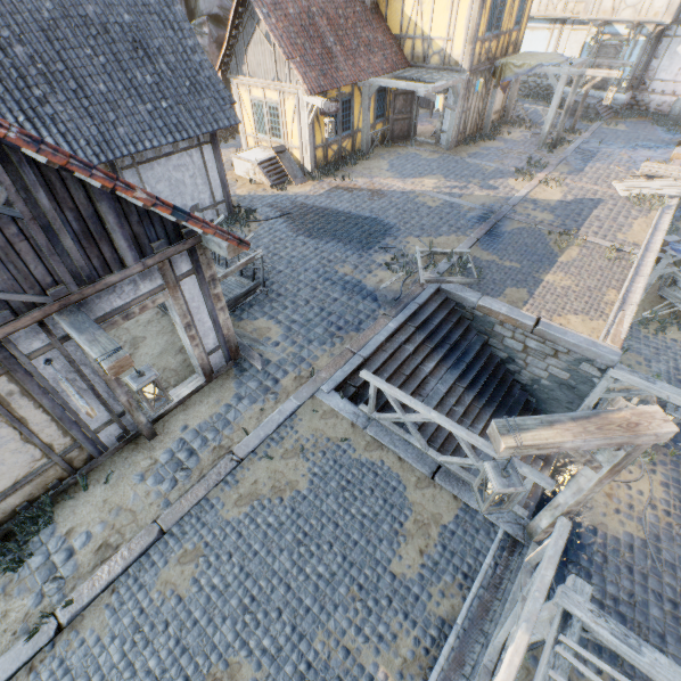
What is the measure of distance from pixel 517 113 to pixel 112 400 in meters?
24.1

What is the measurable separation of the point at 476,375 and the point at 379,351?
2878 mm

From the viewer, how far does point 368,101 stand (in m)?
15.0

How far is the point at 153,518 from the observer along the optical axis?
18.1ft

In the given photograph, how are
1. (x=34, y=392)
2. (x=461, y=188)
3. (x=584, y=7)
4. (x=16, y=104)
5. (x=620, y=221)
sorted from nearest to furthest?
(x=34, y=392) → (x=16, y=104) → (x=620, y=221) → (x=461, y=188) → (x=584, y=7)

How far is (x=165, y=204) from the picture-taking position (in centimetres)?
411

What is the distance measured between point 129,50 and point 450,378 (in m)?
11.0

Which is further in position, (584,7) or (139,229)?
(584,7)

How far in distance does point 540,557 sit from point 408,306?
558 cm

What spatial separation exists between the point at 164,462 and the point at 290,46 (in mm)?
13606

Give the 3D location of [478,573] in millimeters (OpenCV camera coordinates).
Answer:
(1847, 3104, 4959)

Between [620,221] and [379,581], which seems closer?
[379,581]

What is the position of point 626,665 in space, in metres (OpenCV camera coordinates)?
(5.21, 5.90, 6.83)

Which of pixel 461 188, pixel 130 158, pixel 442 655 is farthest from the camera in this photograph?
pixel 461 188

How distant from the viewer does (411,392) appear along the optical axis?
8073 millimetres

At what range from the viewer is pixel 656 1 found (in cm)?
1725

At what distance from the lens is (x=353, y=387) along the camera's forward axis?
7408mm

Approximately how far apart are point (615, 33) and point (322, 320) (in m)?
23.6

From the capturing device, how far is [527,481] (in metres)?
4.82

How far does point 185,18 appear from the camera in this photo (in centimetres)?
936

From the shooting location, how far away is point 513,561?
5087 mm

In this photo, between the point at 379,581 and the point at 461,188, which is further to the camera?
the point at 461,188

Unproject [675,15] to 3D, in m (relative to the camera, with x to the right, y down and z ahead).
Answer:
(15.90, -15.44, 17.23)
